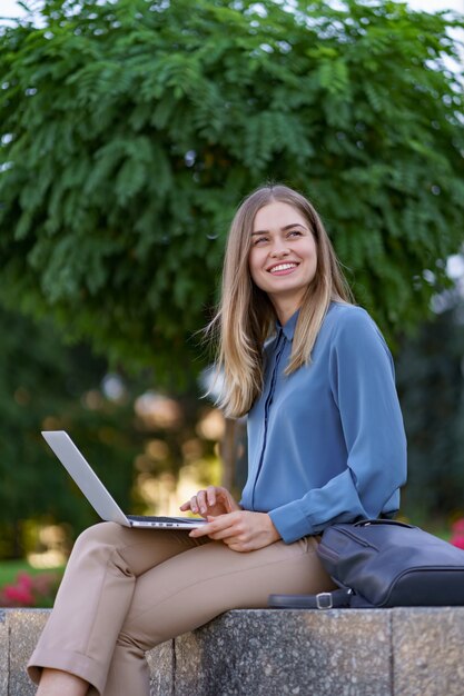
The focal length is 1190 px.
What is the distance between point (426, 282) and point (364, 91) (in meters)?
1.25

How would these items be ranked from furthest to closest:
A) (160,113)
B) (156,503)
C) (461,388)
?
(156,503), (461,388), (160,113)

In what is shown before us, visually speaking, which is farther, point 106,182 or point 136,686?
point 106,182

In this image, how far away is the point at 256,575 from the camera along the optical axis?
2.99 meters

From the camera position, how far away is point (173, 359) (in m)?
7.76

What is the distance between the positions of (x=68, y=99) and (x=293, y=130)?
1.13m

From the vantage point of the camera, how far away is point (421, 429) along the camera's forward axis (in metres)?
21.9

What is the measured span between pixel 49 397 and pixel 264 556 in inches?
800

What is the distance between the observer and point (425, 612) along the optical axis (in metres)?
2.54

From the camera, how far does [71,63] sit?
5.87m

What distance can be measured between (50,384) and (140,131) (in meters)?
17.7

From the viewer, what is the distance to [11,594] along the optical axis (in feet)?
23.3

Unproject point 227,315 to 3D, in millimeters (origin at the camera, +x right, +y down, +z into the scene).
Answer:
(-13, -97, 3533)

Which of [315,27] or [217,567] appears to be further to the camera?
[315,27]

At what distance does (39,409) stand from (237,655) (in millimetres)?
19700

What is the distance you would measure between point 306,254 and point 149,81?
257 centimetres

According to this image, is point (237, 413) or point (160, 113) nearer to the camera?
point (237, 413)

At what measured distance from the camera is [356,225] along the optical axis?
611 cm

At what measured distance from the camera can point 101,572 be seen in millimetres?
2930

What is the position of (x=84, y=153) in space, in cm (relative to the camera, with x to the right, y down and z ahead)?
(-76, -99, 610)

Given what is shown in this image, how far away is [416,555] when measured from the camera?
2660 millimetres

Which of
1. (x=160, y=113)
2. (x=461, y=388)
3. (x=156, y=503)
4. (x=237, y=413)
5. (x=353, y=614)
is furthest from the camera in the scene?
(x=156, y=503)

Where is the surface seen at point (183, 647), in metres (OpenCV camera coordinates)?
(-0.14, 0.84, 3.35)
